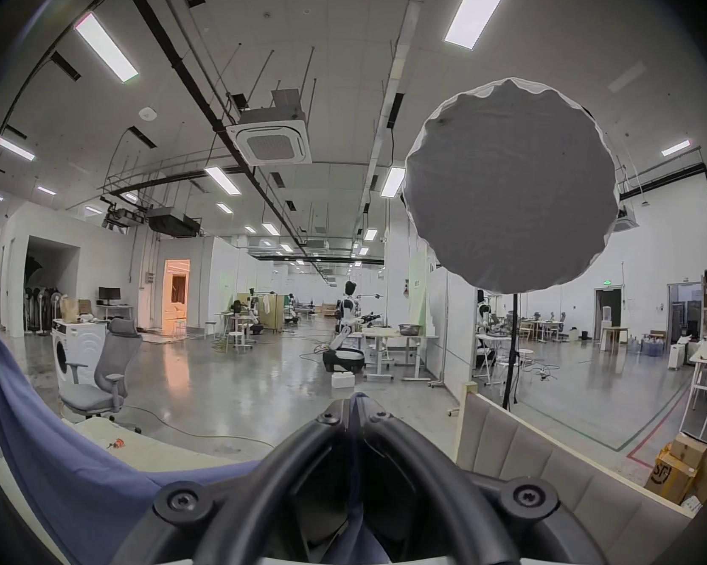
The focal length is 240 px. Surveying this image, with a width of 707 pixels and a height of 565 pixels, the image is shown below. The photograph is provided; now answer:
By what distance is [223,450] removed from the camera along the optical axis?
142.8 cm

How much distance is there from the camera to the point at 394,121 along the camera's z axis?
426.5 centimetres

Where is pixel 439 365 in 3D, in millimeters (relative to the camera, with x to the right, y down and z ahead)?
(1282, 1235, 3303)

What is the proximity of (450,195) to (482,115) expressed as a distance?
308mm

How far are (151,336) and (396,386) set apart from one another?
640.2 cm

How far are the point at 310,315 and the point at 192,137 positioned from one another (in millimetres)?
5927

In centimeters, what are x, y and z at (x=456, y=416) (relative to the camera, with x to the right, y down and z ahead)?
(111.0, 142.4, 216.6)

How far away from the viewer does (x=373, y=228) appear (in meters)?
7.156

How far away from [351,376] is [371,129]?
5132 mm

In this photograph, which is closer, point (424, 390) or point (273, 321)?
point (424, 390)

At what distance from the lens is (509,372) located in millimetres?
1059

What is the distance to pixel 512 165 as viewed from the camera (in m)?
0.623

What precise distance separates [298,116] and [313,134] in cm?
297.6

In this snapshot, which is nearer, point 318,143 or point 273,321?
point 318,143

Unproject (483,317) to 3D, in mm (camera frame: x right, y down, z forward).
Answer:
(2635, 676, 4382)

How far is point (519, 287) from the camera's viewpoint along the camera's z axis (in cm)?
84.5

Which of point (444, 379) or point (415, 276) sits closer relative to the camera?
point (444, 379)

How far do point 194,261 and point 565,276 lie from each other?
786.6cm

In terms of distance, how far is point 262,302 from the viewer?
6.925 meters

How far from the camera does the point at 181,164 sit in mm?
5182

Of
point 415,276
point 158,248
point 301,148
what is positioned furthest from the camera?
point 158,248

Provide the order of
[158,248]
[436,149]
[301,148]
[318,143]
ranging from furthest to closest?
[158,248] > [318,143] > [301,148] > [436,149]

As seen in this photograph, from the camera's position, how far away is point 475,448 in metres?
0.684
